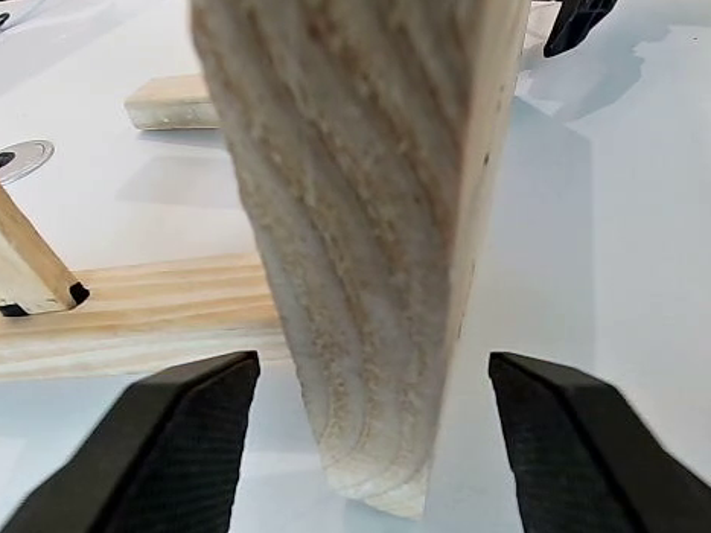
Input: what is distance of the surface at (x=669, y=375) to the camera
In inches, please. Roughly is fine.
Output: It's roughly 5 inches from the lens.
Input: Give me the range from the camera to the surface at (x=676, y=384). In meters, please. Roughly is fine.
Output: It's 0.13 meters away.
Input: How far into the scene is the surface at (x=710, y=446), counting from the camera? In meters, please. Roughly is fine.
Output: I'd estimate 0.11 meters.
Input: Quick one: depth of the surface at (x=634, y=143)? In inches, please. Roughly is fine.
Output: The camera is 9 inches from the surface at (x=634, y=143).
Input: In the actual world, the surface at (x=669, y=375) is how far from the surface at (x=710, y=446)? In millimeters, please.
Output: 23 millimeters or so.
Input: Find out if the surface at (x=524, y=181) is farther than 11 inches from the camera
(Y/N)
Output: N
